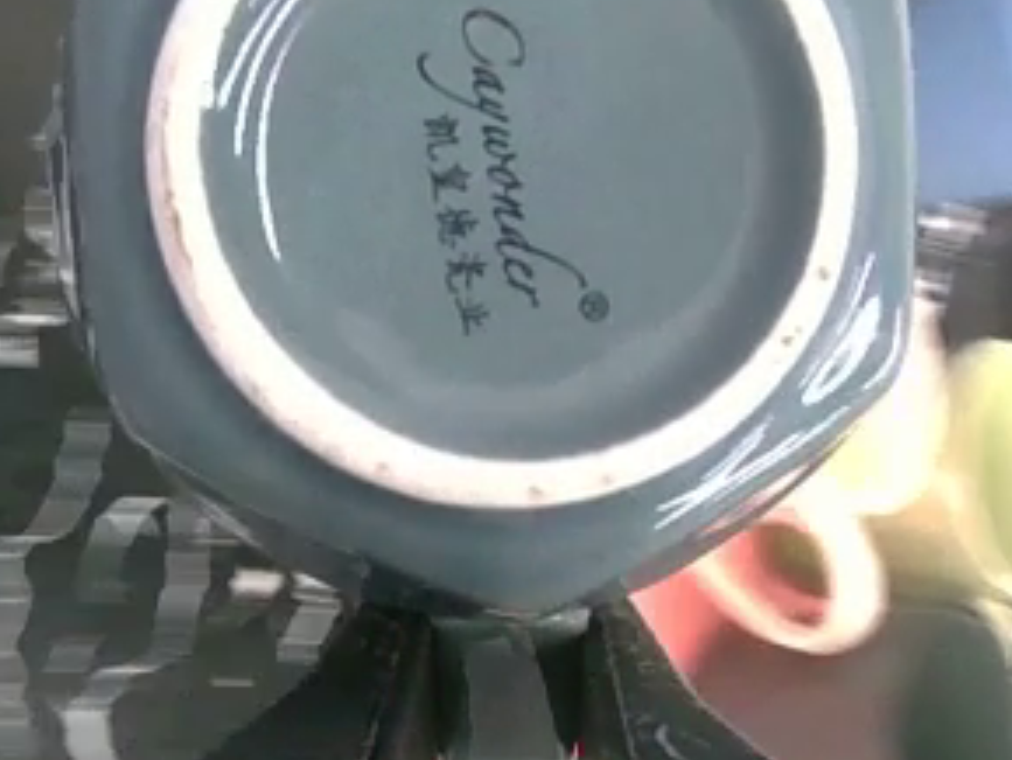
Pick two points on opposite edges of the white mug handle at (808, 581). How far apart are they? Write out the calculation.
Actual span ≈ 4.9 cm
Edge pixels: (743, 629), (870, 536)
Apparent span = √((870 − 743)² + (629 − 536)²) = 157 px
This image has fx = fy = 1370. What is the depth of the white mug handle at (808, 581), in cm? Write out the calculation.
Distance from the camera = focal length × actual span ÷ apparent span = 1370 × 4.9 ÷ 157 = 42.8 cm
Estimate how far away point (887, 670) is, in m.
0.403
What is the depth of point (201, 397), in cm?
10.0
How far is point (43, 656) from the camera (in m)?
0.308
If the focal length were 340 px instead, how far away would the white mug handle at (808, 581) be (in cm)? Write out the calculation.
Distance from the camera = focal length × actual span ÷ apparent span = 340 × 4.9 ÷ 157 = 10.6 cm
